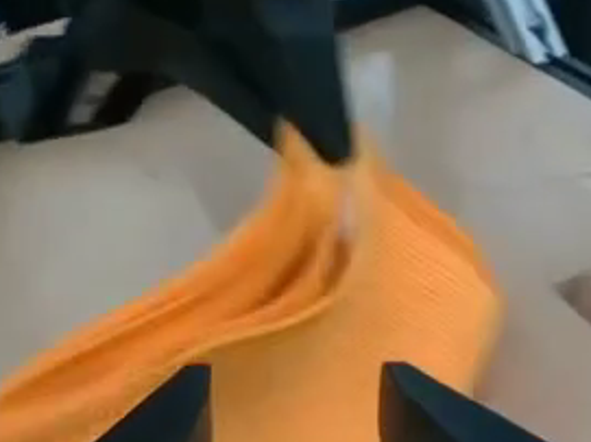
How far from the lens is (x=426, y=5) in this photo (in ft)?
1.507

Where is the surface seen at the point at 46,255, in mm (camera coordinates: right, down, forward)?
(-112, 16, 309)

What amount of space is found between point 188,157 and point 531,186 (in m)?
0.162

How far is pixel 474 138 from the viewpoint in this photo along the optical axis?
1.087 ft

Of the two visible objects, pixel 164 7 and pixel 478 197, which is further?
pixel 478 197

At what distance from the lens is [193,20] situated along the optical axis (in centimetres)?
19.6

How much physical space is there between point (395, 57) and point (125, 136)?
6.18 inches

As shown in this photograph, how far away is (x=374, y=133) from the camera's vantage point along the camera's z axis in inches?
13.73

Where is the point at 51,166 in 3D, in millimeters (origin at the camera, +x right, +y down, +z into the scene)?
(-132, -29, 373)

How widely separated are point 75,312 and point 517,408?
167mm

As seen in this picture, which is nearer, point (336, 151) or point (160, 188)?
point (336, 151)

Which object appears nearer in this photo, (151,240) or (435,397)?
(435,397)

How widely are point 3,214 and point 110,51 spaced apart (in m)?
0.169

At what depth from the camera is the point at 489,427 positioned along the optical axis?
82 millimetres

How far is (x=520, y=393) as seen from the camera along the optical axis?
0.708 feet

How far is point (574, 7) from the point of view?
494 millimetres

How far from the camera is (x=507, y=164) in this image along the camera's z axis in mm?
312

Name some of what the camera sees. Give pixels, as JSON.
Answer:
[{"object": "cloth", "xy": [251, 349]}]
